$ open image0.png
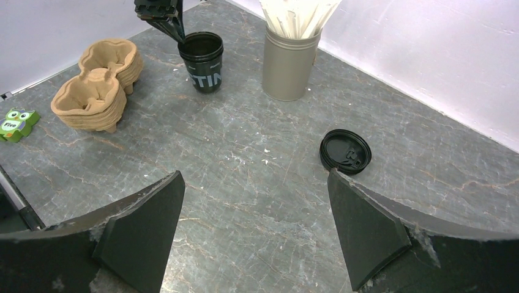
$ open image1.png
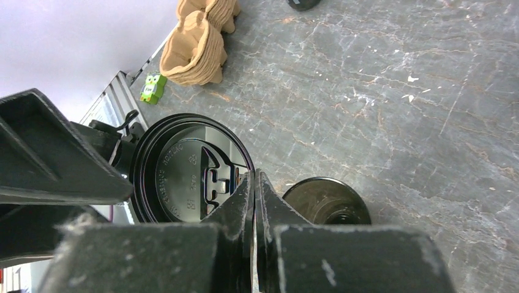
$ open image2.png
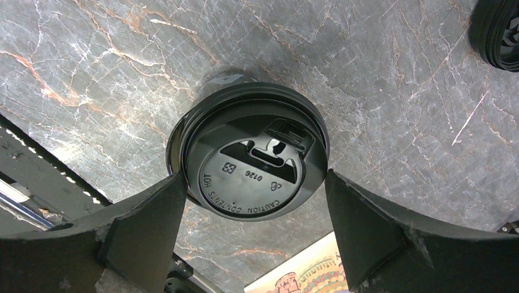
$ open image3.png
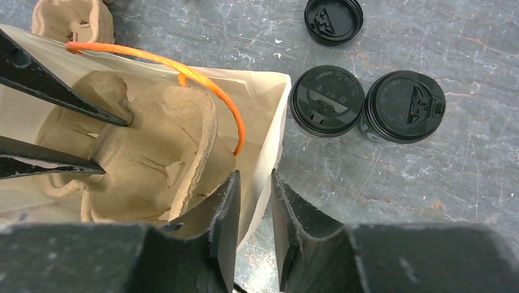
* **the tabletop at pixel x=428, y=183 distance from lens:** 39.1 cm
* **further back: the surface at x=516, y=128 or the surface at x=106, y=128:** The surface at x=516, y=128
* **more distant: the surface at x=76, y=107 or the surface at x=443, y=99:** The surface at x=443, y=99
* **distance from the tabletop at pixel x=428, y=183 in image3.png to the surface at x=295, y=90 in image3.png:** 25.3 cm
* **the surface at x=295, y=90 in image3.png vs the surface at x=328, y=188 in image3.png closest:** The surface at x=295, y=90 in image3.png
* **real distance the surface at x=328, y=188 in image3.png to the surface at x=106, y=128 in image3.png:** 31.1 cm
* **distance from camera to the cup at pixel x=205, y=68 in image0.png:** 52.2 cm
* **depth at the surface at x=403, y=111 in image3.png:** 30.8 cm
